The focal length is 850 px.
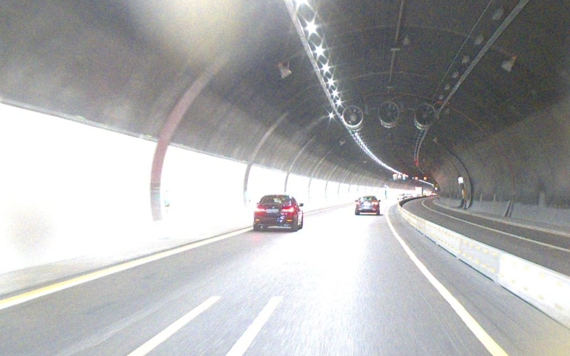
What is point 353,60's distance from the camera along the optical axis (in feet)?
139

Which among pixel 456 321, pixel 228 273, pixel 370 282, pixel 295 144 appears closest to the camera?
pixel 456 321

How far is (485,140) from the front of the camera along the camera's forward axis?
59875mm

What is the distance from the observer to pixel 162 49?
74.3ft

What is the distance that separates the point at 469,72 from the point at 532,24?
12679 mm

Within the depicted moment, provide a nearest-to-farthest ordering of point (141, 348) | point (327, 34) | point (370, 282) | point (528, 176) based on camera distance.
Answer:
1. point (141, 348)
2. point (370, 282)
3. point (327, 34)
4. point (528, 176)

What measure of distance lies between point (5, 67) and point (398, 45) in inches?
972

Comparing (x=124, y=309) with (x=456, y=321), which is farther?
(x=124, y=309)

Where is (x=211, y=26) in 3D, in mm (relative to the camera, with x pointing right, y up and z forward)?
(-2058, 4077, 24426)

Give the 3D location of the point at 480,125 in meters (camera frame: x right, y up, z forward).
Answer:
(13.12, 3.38, 56.31)

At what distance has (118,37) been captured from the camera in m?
19.6

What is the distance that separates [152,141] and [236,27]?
4345mm

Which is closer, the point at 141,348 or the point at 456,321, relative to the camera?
the point at 141,348

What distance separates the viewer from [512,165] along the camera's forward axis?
55804mm

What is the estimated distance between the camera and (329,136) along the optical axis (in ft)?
247

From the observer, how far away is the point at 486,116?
170ft

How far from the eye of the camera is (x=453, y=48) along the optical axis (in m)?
38.0

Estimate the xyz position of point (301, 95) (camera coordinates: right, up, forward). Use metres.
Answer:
(0.88, 4.22, 46.19)

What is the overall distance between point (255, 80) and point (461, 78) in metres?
14.7

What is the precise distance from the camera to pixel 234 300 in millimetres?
12408

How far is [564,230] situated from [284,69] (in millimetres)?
13896

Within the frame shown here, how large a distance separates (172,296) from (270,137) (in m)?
37.1

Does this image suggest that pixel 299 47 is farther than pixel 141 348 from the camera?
Yes
